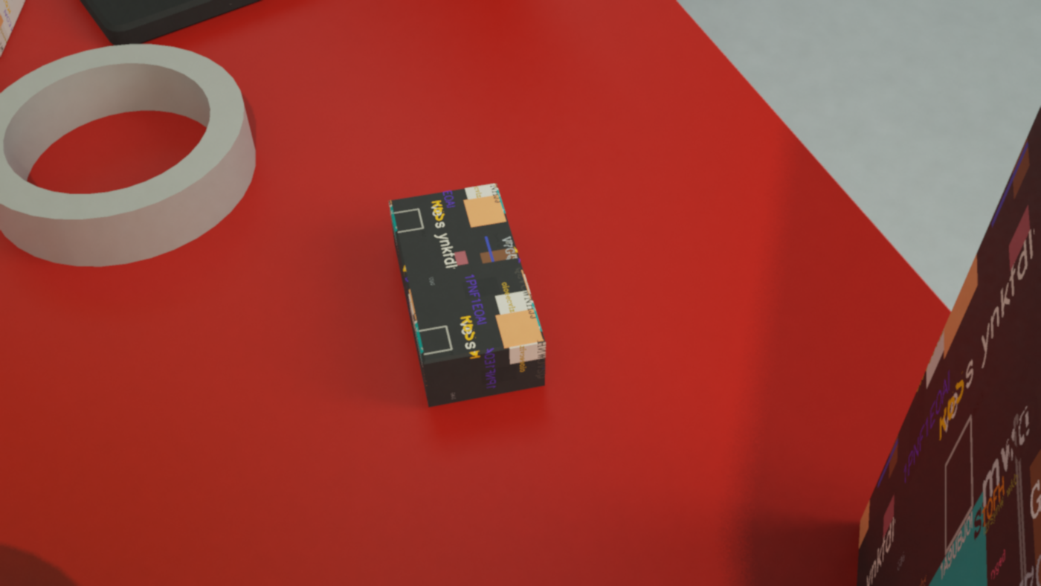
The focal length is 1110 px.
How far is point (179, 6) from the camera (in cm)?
49.1
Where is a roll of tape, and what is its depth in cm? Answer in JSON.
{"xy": [140, 207], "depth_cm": 38.8}
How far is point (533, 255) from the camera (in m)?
0.41
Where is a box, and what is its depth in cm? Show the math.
Location: (467, 295)
Endpoints: (407, 305), (525, 280)
Size in pixels = √((525 − 407)² + (305 − 280)²) = 121 px
Actual size ≈ 3.9 cm
Distance from the camera = focal length × actual size ÷ size in pixels = 1110 × 3.9 ÷ 121 = 35.8 cm
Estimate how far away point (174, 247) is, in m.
0.41
